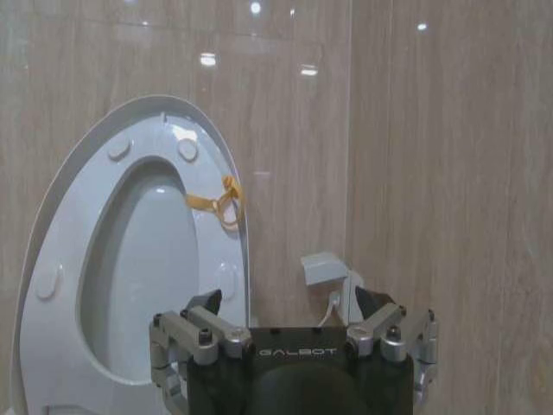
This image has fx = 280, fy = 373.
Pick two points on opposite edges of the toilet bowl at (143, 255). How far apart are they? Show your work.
Real size ≈ 38.5 cm
Edge pixels: (26, 255), (247, 255)
Size in pixels = 247 − 26 = 221 px
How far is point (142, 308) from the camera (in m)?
0.533
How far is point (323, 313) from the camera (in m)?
0.847
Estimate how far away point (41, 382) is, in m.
0.452
